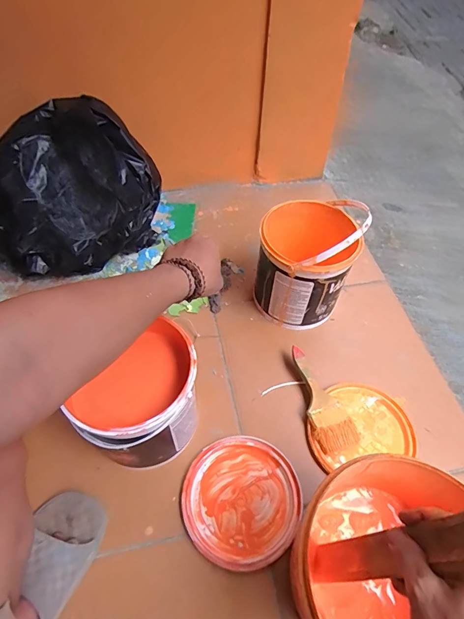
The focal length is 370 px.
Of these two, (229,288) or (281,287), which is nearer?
(281,287)

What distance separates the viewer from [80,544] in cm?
50.4

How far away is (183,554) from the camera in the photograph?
0.530 m

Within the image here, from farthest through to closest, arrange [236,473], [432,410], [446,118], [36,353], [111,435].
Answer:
[446,118]
[432,410]
[236,473]
[111,435]
[36,353]

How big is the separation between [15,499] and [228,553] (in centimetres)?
35.8

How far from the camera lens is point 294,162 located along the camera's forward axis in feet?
3.387

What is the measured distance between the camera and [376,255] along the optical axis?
905mm

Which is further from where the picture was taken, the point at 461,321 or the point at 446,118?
the point at 446,118

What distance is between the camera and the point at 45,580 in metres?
0.462

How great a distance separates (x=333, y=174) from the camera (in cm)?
109.7

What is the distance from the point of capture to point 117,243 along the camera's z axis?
760mm

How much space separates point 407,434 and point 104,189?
2.294 ft

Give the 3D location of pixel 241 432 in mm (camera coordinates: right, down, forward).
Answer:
(15, 205, 622)

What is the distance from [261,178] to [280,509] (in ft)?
2.695

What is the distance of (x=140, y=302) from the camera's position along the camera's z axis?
0.333 meters

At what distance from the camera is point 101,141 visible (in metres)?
0.672

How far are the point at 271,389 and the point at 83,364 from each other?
0.450 m

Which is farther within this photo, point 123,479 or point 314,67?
point 314,67

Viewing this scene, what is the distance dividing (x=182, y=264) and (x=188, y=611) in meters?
0.458

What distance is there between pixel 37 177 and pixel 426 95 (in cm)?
200.4

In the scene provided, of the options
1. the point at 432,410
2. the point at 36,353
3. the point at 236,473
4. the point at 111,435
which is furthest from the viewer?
the point at 432,410

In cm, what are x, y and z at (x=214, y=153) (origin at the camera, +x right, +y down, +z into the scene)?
(-4.6, -40.0, 96.1)

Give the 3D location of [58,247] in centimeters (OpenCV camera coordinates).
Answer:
(-35.5, -12.6, 76.6)
